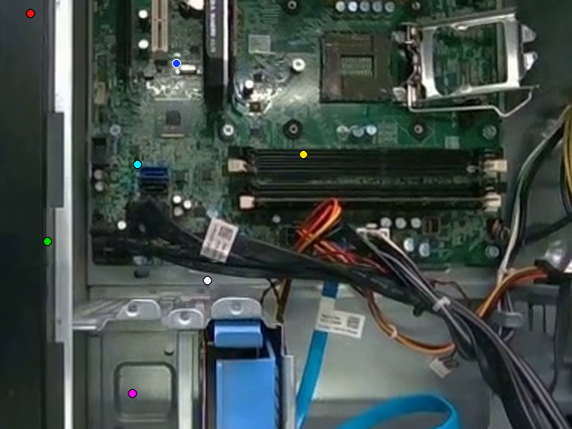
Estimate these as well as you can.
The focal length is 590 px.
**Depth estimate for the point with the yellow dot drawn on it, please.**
Close to 35.1 centimetres.

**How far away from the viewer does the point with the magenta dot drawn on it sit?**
34.6 centimetres, roughly.

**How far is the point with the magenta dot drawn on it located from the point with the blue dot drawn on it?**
I get 20.1 centimetres.

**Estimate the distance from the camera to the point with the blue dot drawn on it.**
35.1 centimetres from the camera.

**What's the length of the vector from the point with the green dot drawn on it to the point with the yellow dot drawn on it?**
It comes to 19.3 centimetres.

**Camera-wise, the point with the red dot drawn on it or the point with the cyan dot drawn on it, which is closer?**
It's the point with the red dot drawn on it.

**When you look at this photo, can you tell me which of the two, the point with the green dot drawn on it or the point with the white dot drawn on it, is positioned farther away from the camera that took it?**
The point with the white dot drawn on it, I'd say.

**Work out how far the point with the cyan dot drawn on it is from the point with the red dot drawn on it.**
I'd say 16.1 centimetres.

